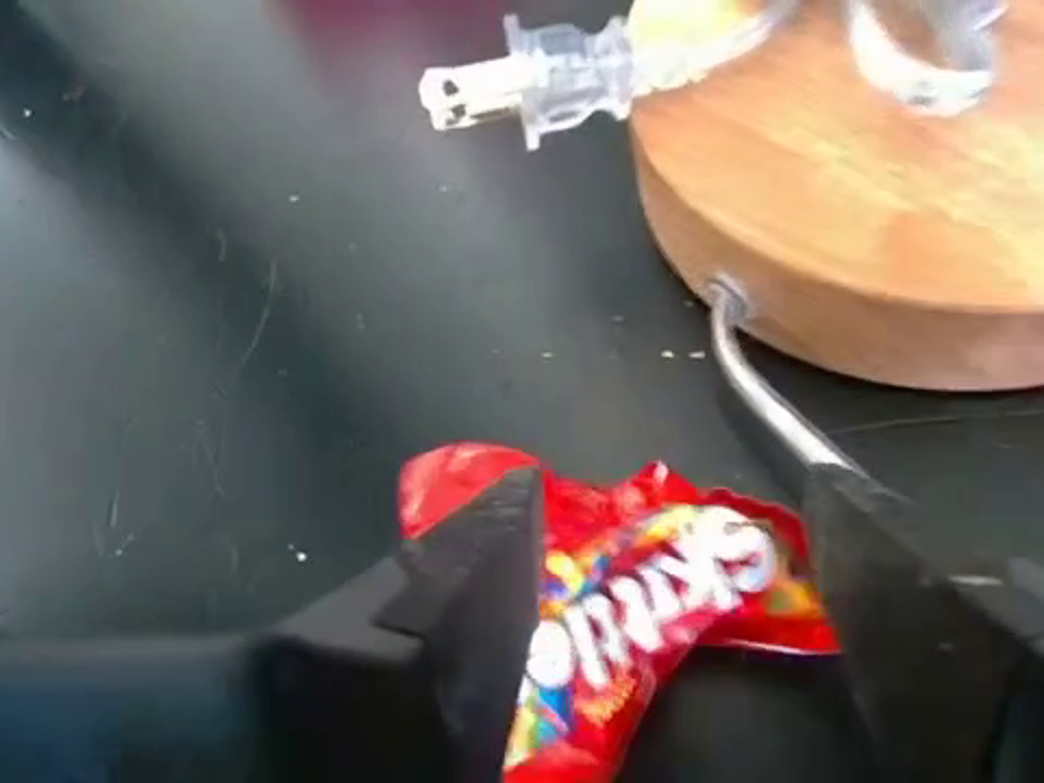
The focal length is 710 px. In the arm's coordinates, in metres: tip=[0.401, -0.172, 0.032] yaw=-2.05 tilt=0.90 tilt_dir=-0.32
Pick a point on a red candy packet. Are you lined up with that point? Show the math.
Red candy packet: at (675, 564)
Spot straight below the gripper: (681, 529)
Gap right in the picture ~ -0.001 m
Gap up in the picture ~ -0.006 m
Picture right, in the arm's axes = (cos(yaw), sin(yaw)) = (cos(-2.05), sin(-2.05)) = (-0.461, -0.887)
Picture up, in the arm's axes = (-sin(yaw), cos(yaw)) = (0.887, -0.461)
Move = gap right * picture right + gap up * picture up = -0.001 * (-0.461, -0.887) + (-0.006) * (0.887, -0.461) = (-0.005, 0.004) m
Goal = tip + move = (0.401, -0.172) + (-0.005, 0.004) = (0.396, -0.168) m
Distance to move = sqrt((-0.005)**2 + 0.004**2) = 0.006 m
Lined up (within 0.02 m)? 0.006 < 0.02, so yes
